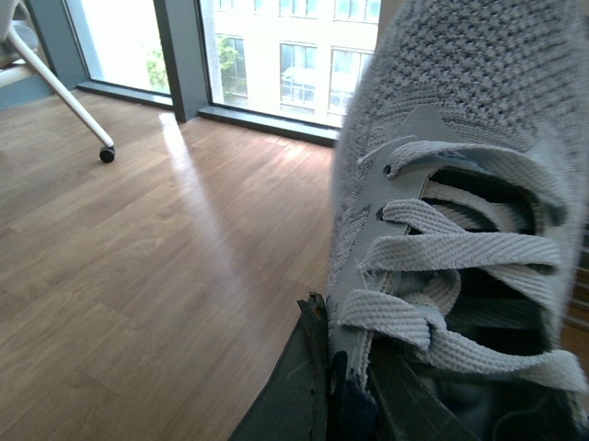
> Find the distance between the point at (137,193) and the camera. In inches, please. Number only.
47.1
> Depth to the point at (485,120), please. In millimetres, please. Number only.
106
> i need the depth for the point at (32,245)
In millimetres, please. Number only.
1006
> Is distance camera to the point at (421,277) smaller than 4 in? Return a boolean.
True
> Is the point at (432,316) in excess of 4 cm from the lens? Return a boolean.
True
